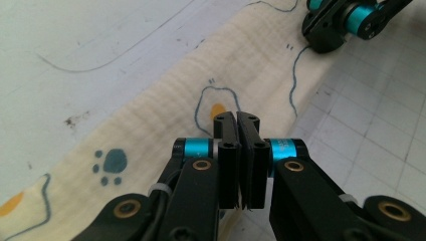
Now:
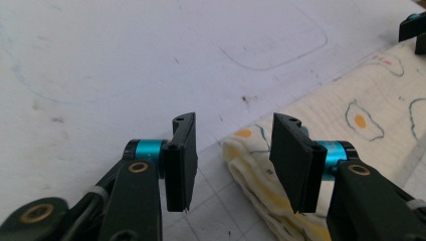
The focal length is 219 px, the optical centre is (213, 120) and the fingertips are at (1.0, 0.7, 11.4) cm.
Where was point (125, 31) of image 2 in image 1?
out of view
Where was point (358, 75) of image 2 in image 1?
[222, 32]
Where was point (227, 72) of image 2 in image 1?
[47, 90]
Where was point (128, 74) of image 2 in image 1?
out of view
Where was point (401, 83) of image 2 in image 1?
[294, 21]
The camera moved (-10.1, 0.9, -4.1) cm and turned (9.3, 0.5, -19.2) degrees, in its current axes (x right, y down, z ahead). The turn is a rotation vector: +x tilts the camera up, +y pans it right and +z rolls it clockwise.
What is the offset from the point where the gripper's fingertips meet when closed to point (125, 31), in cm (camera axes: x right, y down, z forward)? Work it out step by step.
Same point in image 1: out of view, so can't triangulate
Depth ≈ 16.5 cm
Right of the camera = (x - centre x) * depth / focal length = (125 - 213) * 16.5 / 219 = -6.6 cm
Down from the camera = (y - centre y) * depth / focal length = (31 - 120) * 16.5 / 219 = -6.7 cm
From the fingertips = (right, down, depth) - fingertips = (-6.6, -6.7, 16.5) - (1.0, 0.7, 11.4) = (-7.6, -7.4, 5.1) cm
Between the fingers? no
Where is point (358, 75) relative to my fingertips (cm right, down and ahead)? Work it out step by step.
Same point in image 1: (222, 32)
Lens distortion: small
Corrected for the turn = (222, 32) rotated by (-9.3, -0.5, 19.2) degrees = (241, 78)
Disparity in x = 241 - 358 = -117 px
Pixels from centre = 241 - 213 = 28 px
Depth = (focal length * move right - pixels from centre * move ahead) / disparity = (219 * (-10.1) - 28 * (-4.1)) / (-117) = (-2211.9 - (-114.8)) / (-117) = -2097.1 / (-117) = 17.9 cm
Right of the camera ≈ 12.0 cm
Down from the camera ≈ -3.7 cm
From the fingertips = (right, down, depth) - fingertips = (12.0, -3.7, 17.9) - (1.0, 0.7, 11.4) = (11.0, -4.4, 6.5) cm
Between the fingers? no
